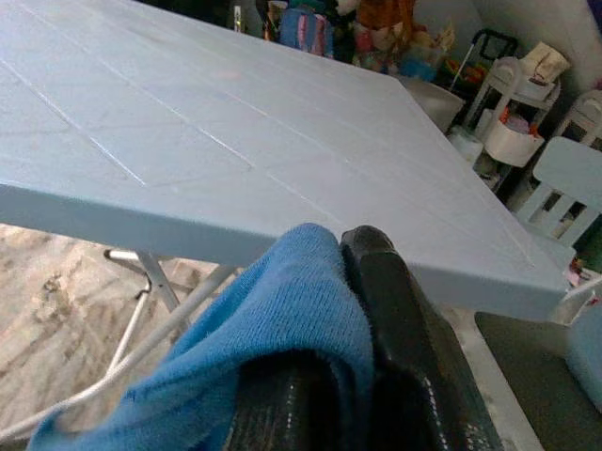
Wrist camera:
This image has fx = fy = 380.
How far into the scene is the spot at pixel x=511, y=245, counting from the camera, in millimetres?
385 millimetres.
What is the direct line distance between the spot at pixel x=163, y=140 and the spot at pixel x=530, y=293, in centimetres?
37.1 centimetres.
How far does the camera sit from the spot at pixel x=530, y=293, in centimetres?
33.9 centimetres.
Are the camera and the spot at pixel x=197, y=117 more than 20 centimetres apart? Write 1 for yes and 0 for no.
1
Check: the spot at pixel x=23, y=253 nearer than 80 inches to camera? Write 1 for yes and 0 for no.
1
